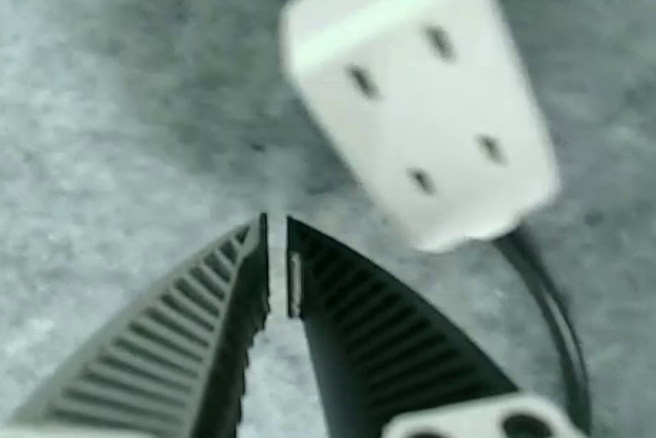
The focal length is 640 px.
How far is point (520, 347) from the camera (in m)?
0.148
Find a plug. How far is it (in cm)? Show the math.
Pixel: (401, 59)
Edge pixels: (336, 151), (516, 50)
Size in pixels = sqrt((516 - 336)^2 + (151 - 50)^2) = 206 px
True size ≈ 3.2 cm
Distance from the camera = focal length * true size / size in pixels = 640 * 3.2 / 206 = 9.9 cm
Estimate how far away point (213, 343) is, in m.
0.088
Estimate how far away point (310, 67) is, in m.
0.093
